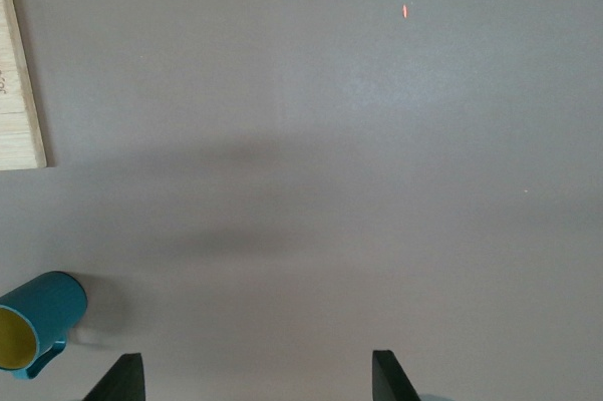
**How far should I advance the hand so its fingertips are level with the cup?**
roughly 11.3 inches

**Operator check: the cup left or right of TCP?**
left

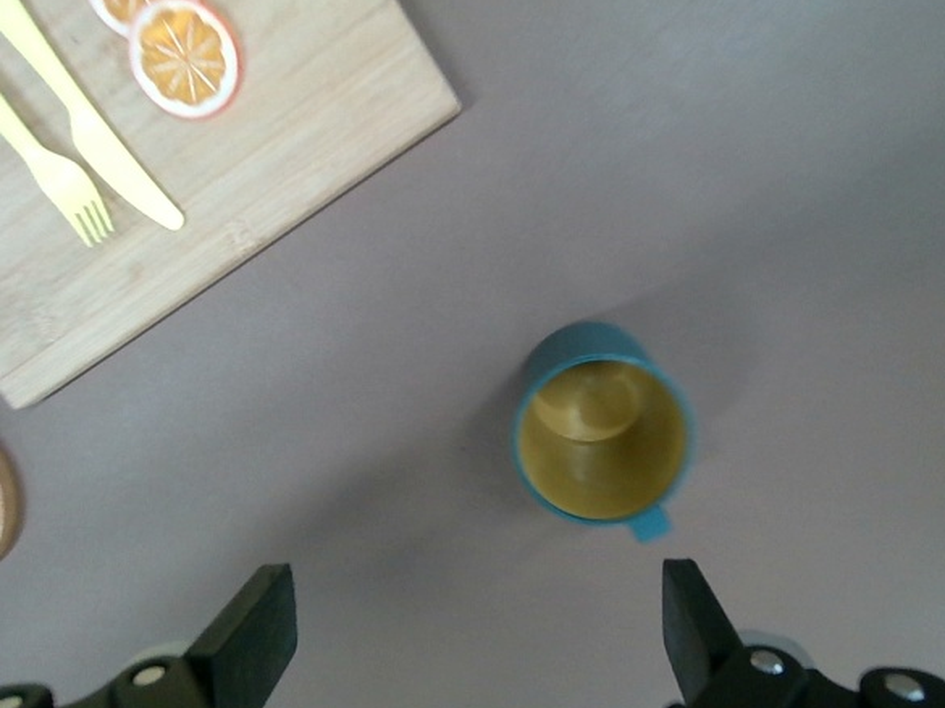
**How far should I advance the hand so its fingertips are level with the cup seen at x=604, y=435?**
roughly 7.6 inches

**Operator check: the cup seen at x=604, y=435 left or right of TCP?**
right

